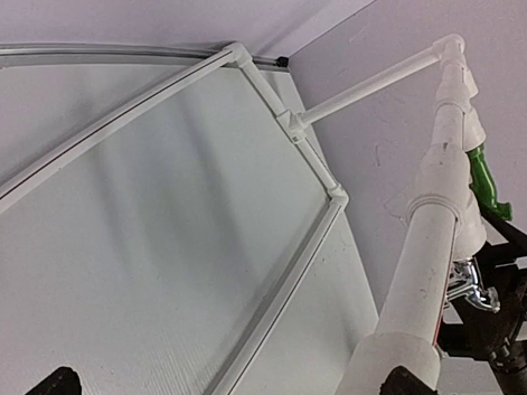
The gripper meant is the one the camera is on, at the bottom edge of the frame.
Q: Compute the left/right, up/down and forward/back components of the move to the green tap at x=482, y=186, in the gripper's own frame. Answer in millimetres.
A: The gripper should go 226 mm right, 33 mm down and 213 mm forward.
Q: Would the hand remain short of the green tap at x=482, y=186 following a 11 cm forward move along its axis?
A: Yes
